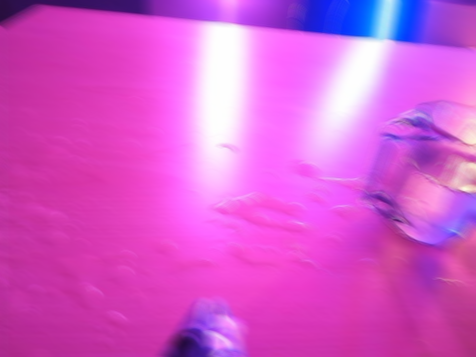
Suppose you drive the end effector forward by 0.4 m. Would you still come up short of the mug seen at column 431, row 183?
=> no
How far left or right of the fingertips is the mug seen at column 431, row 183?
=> right by 0.15 m
